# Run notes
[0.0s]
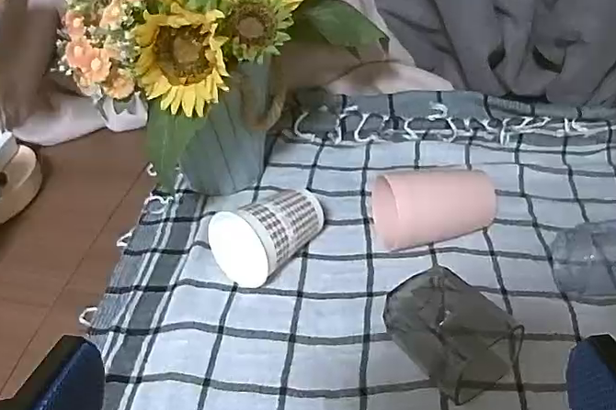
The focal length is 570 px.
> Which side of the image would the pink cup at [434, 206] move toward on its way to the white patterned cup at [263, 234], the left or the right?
Left
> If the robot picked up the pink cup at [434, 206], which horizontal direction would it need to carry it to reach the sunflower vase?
Left
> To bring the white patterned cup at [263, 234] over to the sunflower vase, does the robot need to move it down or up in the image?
Up
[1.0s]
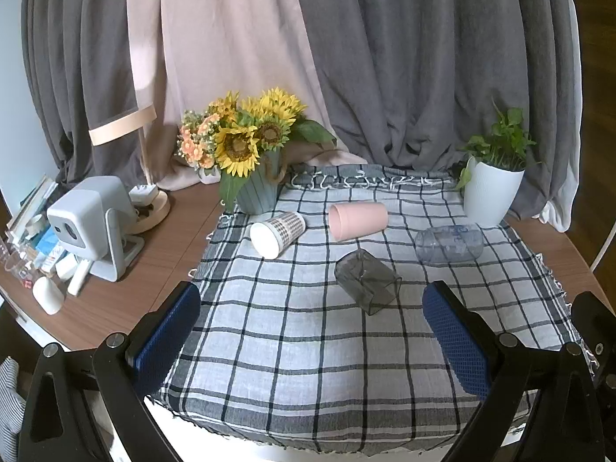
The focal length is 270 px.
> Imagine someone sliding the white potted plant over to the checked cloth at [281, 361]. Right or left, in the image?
Left
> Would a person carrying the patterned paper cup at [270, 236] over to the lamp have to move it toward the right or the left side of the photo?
Left
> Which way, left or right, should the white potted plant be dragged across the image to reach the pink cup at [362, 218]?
Left
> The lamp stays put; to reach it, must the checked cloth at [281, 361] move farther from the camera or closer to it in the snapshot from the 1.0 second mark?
Farther
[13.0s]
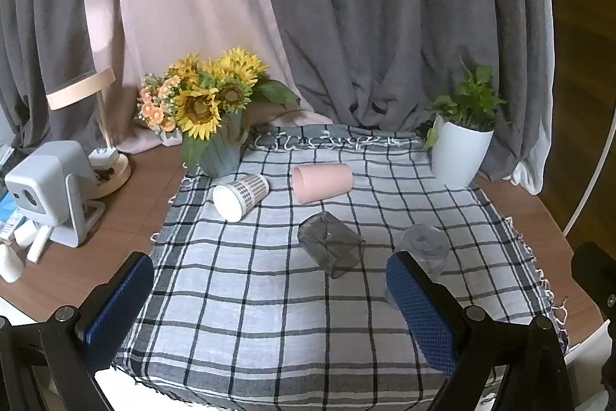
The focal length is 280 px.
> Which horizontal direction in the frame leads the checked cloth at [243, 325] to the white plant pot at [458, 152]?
Right
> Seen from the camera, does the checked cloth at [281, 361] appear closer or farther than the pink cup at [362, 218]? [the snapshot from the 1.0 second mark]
Closer
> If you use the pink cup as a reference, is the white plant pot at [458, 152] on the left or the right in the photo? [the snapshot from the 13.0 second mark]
Right
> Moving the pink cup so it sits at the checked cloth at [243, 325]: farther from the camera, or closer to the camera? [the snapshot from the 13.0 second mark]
Closer
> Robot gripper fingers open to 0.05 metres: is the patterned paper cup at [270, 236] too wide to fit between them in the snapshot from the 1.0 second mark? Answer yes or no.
Yes
